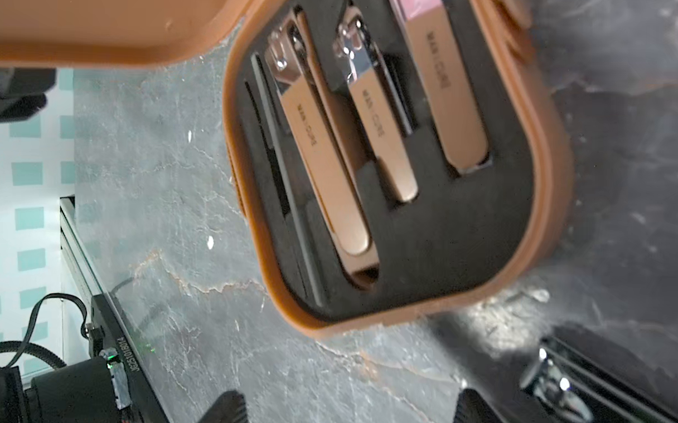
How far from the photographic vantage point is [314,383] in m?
0.16

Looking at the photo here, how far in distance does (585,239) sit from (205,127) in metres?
0.19

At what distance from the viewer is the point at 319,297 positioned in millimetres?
127

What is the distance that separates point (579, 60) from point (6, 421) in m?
0.36

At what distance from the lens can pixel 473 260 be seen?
3.56 inches

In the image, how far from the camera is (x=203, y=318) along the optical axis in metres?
0.23

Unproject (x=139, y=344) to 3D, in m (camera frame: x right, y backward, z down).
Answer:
(-0.170, -0.328, 0.106)

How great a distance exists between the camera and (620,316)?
0.08 meters

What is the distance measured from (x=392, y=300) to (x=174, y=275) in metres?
0.20

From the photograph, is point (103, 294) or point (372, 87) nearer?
point (372, 87)

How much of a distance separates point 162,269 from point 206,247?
0.08 meters

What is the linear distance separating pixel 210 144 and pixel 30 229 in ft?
1.55

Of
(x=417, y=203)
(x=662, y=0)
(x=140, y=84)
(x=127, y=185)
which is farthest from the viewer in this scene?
(x=127, y=185)

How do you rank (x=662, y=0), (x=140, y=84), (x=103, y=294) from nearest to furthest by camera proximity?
(x=662, y=0), (x=140, y=84), (x=103, y=294)

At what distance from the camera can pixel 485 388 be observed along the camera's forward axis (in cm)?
10.3

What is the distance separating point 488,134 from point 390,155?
0.03 m

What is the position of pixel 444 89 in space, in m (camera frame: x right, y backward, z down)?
(0.025, -0.089, -0.027)

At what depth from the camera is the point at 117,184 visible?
0.34 m

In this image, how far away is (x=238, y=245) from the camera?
0.637 feet

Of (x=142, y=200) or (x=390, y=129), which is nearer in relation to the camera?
(x=390, y=129)

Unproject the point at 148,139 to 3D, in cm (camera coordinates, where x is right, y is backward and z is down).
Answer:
(-13.7, -27.4, -4.8)

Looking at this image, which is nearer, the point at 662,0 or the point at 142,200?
the point at 662,0

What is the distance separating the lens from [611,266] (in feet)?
0.26
